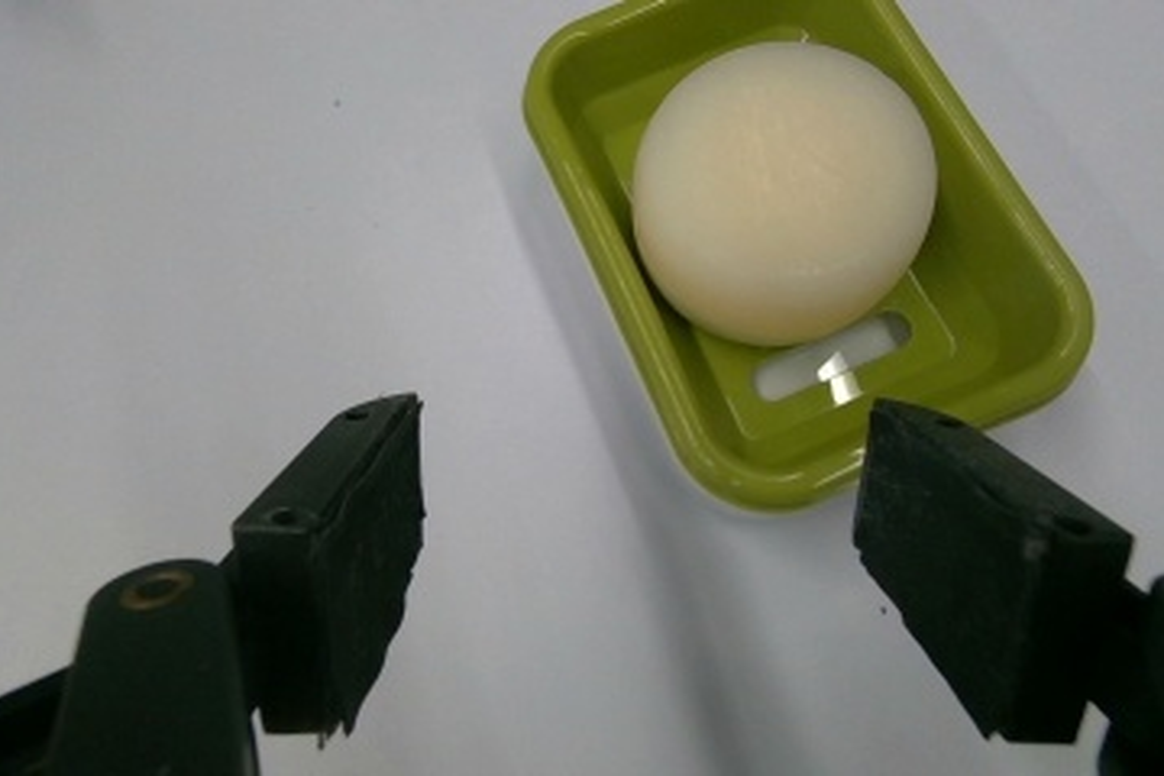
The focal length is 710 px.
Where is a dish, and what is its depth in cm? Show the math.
Location: (1020, 305)
Opposite edges: (607, 304), (985, 134)
Size in pixels = √((985 - 607)² + (304 - 134)²) = 414 px
Physical size ≈ 9.5 cm
Distance from the camera = focal length × physical size / size in pixels = 710 × 9.5 / 414 = 16.3 cm
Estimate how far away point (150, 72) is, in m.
0.232
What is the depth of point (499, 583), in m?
0.177
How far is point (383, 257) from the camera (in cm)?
20.4
